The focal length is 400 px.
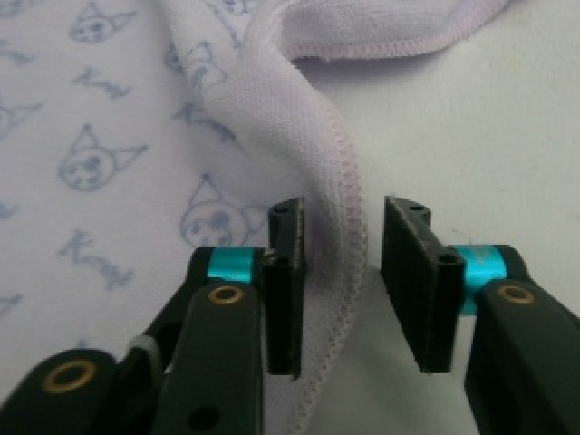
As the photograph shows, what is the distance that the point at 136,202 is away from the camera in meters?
0.120

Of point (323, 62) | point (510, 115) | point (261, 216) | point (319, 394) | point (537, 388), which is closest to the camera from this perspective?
point (537, 388)

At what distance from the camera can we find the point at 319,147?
9.4 cm

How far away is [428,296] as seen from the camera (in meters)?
0.070

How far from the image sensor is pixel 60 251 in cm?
11.3

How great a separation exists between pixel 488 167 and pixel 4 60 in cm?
20.3

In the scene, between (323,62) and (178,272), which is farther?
(323,62)

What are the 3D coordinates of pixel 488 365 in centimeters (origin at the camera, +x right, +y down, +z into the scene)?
(3.2, 2.4, 6.3)

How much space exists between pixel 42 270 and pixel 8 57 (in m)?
0.124

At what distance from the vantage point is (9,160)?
0.141 m

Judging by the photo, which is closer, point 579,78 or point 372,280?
point 372,280

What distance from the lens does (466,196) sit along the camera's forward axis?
0.384 feet

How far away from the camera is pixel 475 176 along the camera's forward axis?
0.393 feet

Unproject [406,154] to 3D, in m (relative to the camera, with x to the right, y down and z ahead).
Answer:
(0.038, -0.020, 0.127)

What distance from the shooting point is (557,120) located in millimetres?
126

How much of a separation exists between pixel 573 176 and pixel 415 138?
4.8cm

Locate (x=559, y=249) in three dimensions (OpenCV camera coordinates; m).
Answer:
(0.074, 0.009, 0.106)

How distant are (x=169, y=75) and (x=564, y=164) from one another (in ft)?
0.472

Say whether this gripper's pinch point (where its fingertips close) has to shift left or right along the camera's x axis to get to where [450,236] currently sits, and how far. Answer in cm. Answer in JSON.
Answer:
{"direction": "right", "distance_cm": 3.3}

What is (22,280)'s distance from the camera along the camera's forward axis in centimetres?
10.8

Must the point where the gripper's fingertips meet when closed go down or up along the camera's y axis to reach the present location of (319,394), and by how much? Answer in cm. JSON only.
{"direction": "down", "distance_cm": 3.2}

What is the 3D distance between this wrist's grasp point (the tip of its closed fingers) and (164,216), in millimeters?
50

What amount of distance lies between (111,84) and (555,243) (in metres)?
0.167

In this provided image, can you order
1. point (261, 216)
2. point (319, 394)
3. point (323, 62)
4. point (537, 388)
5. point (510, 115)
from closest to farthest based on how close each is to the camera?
point (537, 388)
point (319, 394)
point (261, 216)
point (510, 115)
point (323, 62)

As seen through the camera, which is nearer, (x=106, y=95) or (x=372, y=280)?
(x=372, y=280)

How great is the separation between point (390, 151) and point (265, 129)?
0.155 ft

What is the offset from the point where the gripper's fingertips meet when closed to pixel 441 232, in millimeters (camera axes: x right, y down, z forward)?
(31, -2, 1)
